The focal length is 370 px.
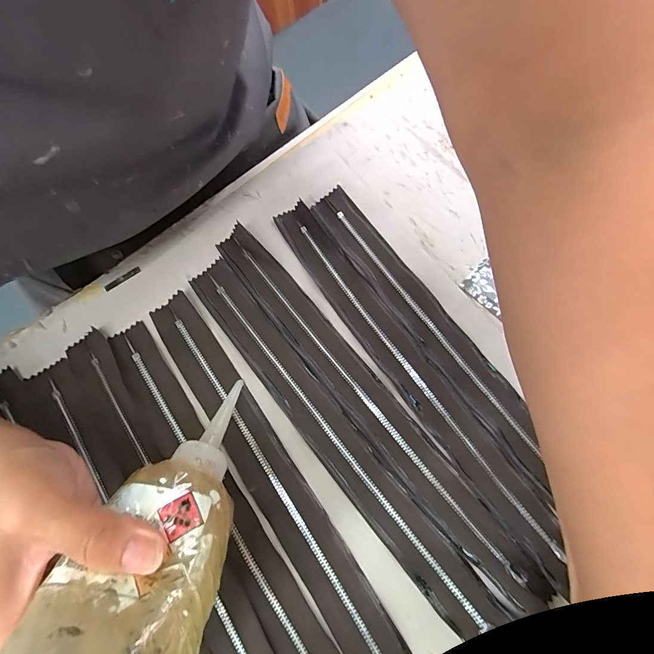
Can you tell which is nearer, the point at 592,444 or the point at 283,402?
the point at 592,444

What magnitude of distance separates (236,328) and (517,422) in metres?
0.204

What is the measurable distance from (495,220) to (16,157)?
214 mm

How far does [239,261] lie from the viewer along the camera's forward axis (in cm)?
29.1

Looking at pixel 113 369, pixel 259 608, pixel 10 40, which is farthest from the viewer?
pixel 113 369

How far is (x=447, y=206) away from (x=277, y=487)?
0.249m

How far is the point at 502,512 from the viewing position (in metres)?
0.231

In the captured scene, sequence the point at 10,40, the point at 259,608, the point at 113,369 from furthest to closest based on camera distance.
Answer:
the point at 113,369 → the point at 259,608 → the point at 10,40

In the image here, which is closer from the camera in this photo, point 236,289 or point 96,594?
point 96,594

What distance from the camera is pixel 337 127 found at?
32.8 cm

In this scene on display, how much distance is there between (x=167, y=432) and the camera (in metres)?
0.251

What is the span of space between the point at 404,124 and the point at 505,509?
310 millimetres

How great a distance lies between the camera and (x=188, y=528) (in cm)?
16.7

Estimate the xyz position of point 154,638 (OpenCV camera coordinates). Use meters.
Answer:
(-0.063, 0.114, 0.137)

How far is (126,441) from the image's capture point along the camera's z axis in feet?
0.824

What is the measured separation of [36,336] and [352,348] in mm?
233

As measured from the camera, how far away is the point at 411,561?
22.5 centimetres

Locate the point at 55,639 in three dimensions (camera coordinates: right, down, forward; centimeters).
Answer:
(-9.5, 10.9, 13.0)

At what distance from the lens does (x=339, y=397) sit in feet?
0.847

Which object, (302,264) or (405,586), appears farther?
(302,264)

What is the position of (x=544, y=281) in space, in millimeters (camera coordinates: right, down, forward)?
(81, -17, 138)

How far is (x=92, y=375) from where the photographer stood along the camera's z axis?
0.265m

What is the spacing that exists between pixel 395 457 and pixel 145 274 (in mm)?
230
